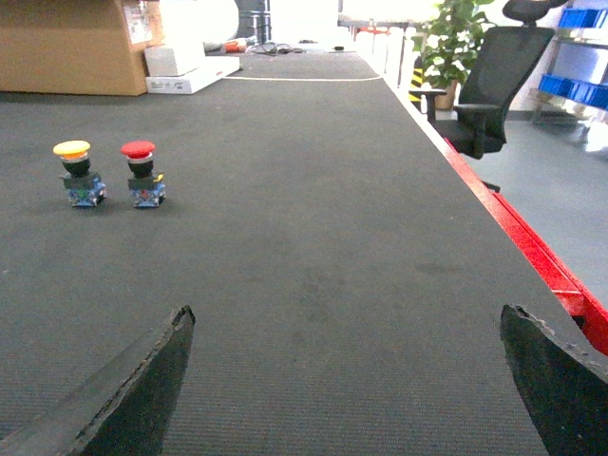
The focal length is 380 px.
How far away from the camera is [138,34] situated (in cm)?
107.8

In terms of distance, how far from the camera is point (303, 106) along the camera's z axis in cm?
101.3

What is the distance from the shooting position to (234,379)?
0.274 metres

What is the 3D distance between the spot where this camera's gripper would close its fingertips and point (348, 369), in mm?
197

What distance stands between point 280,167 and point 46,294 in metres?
0.387

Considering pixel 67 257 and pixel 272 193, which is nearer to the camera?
pixel 67 257

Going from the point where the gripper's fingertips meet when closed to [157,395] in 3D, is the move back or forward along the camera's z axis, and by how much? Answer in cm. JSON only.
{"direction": "back", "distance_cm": 1.9}

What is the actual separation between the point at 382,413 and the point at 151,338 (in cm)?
21.2

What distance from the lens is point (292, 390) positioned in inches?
10.50

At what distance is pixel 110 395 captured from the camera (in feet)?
0.226

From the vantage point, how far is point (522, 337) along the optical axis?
0.092 metres

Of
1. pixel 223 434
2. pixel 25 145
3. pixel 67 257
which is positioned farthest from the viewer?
pixel 25 145

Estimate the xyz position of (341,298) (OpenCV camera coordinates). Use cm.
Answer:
(2.8, 5.7, 34.7)

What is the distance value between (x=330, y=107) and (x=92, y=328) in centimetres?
84.0

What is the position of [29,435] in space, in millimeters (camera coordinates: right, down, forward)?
(-45, 32, 61)

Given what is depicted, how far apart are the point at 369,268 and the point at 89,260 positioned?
28.7 cm

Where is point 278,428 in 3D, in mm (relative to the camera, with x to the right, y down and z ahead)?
(-20, 124, 246)

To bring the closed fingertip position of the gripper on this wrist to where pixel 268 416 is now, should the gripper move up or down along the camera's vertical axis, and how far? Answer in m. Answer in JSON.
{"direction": "down", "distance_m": 0.096}

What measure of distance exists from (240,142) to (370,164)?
10.60 inches

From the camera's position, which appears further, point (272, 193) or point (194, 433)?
point (272, 193)

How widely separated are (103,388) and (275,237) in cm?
36.7

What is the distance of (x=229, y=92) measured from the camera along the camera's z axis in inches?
45.80

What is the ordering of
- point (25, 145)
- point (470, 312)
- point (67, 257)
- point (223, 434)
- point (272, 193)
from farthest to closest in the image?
point (25, 145)
point (272, 193)
point (67, 257)
point (470, 312)
point (223, 434)

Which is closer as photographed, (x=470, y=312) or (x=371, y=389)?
(x=371, y=389)

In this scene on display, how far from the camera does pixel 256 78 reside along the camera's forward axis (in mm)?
1400

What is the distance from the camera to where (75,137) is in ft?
2.500

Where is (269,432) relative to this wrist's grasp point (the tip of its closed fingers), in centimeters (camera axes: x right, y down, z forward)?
(-3.5, 10.3, 14.3)
